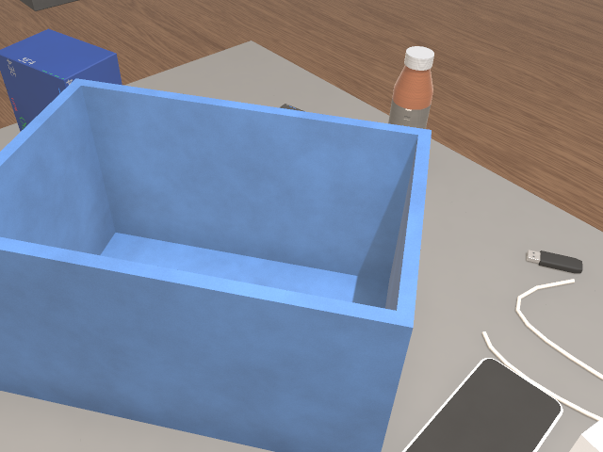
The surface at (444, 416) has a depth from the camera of 18.2 inches.
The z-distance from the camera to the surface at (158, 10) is 99.4 inches.
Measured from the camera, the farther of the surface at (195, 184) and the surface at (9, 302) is the surface at (195, 184).
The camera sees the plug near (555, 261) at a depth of 23.5 inches.
